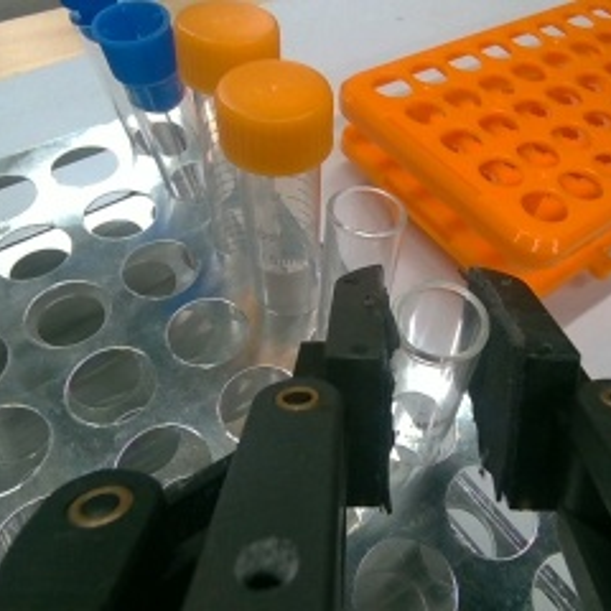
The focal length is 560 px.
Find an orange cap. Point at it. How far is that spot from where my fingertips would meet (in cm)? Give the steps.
Where the fingertips would meet: pixel (417, 315), depth ≈ 11.2 cm
Orange cap: pixel (225, 31), depth ≈ 10.8 cm
Ahead = object depth − fingertip depth = 10.8 − 11.2 = -0.4 cm
Right of the fingertips ≈ -3.8 cm
Down from the fingertips ≈ -5.5 cm
Straight-line distance = √(ahead² + right² + down²) = √((-0.4)² + (-3.8)² + (-5.5)²) = 6.7 cm
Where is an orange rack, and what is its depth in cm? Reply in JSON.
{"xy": [551, 126], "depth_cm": 23.8}
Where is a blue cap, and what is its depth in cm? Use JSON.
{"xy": [138, 67], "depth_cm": 11.6}
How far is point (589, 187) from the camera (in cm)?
22.0
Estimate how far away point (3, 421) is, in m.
0.111
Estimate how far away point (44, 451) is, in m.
0.108
